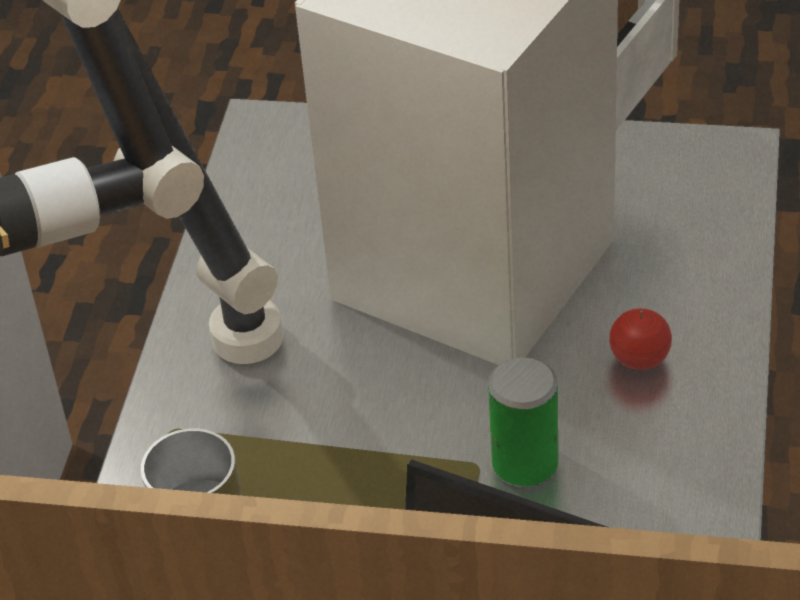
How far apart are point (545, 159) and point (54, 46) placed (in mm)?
1904

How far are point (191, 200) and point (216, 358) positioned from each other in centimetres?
32.7

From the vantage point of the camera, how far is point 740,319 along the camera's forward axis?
212.6 cm

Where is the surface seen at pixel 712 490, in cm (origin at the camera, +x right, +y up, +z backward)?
(30.4, -18.5, -196.4)

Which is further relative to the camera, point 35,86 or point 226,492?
point 35,86

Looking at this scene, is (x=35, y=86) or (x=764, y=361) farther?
(x=35, y=86)

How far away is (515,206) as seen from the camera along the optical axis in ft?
6.38

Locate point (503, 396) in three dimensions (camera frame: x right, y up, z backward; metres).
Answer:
(0.097, -0.091, -1.903)

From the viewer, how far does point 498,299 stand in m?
2.03

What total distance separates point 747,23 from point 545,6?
5.892 ft

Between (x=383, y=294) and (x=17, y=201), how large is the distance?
495 millimetres

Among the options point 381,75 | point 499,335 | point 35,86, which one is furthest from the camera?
point 35,86

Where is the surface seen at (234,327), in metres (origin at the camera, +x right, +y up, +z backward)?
(-0.172, -0.029, -2.105)

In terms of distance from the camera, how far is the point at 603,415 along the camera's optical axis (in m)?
2.04

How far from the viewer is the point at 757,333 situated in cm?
211.0

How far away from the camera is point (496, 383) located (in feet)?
6.29

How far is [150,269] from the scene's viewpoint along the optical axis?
324.3 centimetres

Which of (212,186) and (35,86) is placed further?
(35,86)

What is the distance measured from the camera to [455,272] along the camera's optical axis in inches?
80.34

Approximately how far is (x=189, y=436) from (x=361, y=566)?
71.9cm

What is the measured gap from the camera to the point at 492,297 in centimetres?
203.5

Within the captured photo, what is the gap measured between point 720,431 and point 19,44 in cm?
204.9

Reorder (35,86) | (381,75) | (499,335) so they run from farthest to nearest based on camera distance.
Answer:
(35,86), (499,335), (381,75)
